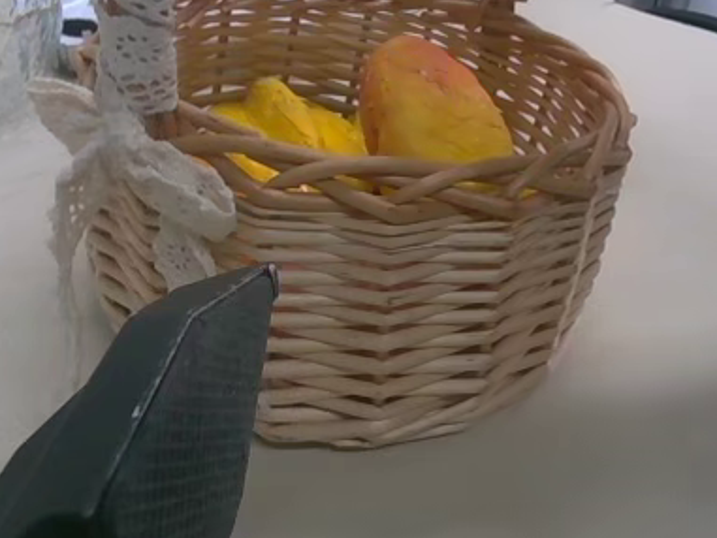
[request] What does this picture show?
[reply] It shows a light brown wicker basket holding yellow and orange fruit-like objects, with a dark gripper finger in front of it.
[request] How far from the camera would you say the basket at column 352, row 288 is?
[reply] 8.3 inches
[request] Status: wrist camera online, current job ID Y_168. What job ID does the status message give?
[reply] Y_168
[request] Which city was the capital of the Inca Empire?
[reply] Cusco was the capital of the Inca Empire.
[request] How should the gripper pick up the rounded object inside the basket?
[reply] From above, with a gentle grip
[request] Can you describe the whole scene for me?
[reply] A woven wicker basket sits on a pale surface, with a white lace bow tied at its left side. Inside it are some yellow objects and a rounded yellow and orange one that looks like a mango. A dark gripper finger reaches in from the lower left.
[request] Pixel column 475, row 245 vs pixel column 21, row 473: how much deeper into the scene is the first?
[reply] 5.6 inches
